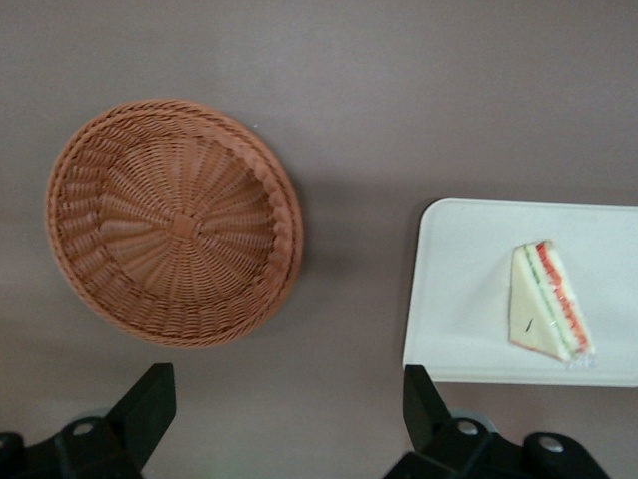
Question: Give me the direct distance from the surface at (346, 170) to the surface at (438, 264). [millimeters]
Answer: 174 millimeters

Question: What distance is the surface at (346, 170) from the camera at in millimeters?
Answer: 478 millimeters

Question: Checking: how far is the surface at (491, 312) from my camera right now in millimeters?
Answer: 533 millimeters

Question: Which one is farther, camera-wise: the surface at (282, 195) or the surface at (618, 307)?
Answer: the surface at (618, 307)

